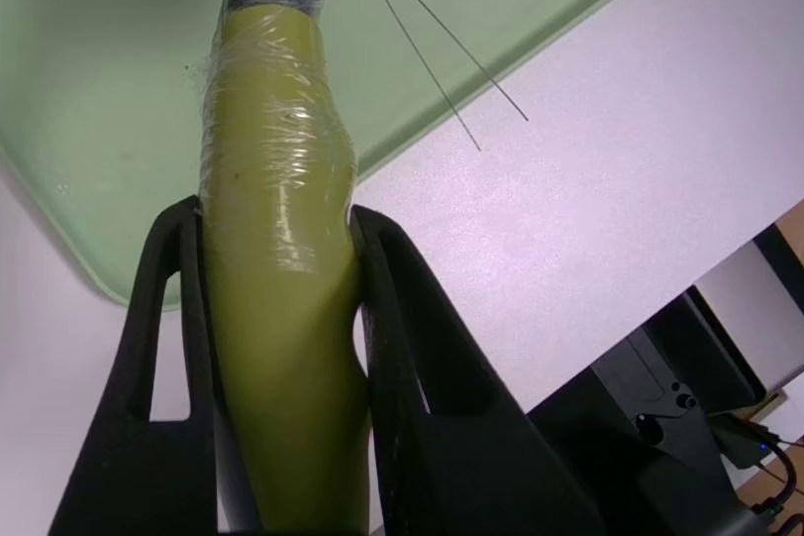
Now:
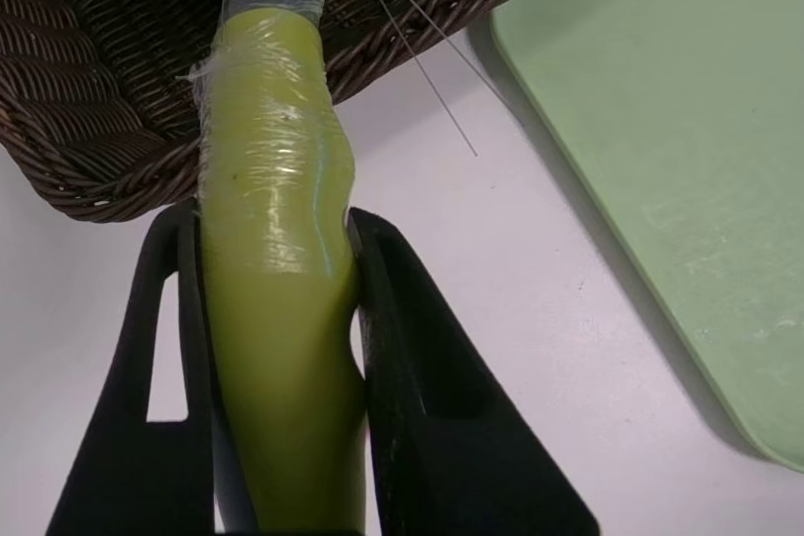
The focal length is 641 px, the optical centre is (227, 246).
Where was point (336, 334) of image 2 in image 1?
on the gripper
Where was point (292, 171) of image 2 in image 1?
moved
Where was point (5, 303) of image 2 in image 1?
out of view
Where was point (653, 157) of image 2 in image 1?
[4, 8]
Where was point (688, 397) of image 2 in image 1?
[64, 255]
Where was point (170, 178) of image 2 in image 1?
out of view
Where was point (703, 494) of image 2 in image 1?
[86, 349]
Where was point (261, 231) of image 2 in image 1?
moved
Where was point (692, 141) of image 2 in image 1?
out of view
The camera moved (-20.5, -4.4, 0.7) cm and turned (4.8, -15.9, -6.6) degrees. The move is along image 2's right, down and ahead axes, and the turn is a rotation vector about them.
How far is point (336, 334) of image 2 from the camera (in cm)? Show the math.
In image 1: it moves with the camera, so can't triangulate
Depth ≈ 10.8 cm
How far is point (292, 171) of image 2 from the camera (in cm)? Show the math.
In image 1: it moved, so can't triangulate
Depth ≈ 11.2 cm
